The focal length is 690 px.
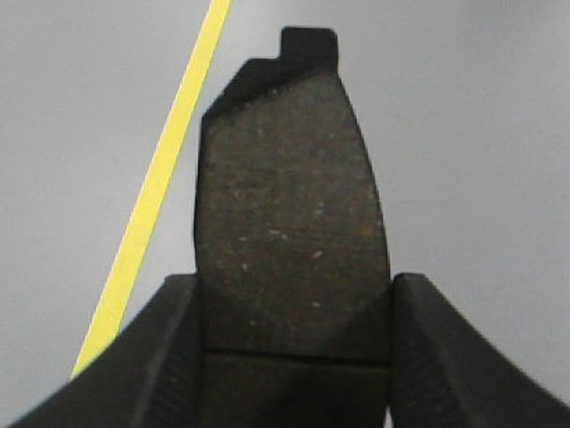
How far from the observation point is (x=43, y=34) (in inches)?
69.41

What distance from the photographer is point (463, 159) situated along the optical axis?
1388mm

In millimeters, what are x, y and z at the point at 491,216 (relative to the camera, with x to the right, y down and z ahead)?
(389, 5, 1303)

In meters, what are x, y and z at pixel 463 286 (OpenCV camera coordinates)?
(0.313, 0.127, 1.224)

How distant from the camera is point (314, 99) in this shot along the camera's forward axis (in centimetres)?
12.3

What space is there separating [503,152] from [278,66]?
134.3 centimetres

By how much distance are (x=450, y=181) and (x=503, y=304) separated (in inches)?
10.85

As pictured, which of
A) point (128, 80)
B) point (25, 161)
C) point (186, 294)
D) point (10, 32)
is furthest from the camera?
point (10, 32)

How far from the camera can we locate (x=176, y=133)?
1500mm

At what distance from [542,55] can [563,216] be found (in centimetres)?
45.2

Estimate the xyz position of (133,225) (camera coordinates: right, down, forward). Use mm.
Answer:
(-299, 22, 1366)

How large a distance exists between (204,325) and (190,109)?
145.1cm

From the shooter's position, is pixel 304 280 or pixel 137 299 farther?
pixel 137 299

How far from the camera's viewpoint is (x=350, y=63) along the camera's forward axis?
5.034ft

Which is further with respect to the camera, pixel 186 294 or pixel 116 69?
pixel 116 69

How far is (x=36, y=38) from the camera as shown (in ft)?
5.75

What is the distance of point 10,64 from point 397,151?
98.7cm

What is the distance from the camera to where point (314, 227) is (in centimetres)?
12.2

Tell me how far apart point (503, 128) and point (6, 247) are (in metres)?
1.03

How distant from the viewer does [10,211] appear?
1421 mm

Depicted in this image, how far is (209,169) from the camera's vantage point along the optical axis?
4.87 inches

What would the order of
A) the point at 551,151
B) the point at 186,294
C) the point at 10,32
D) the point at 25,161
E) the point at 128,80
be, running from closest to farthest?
the point at 186,294 < the point at 551,151 < the point at 25,161 < the point at 128,80 < the point at 10,32
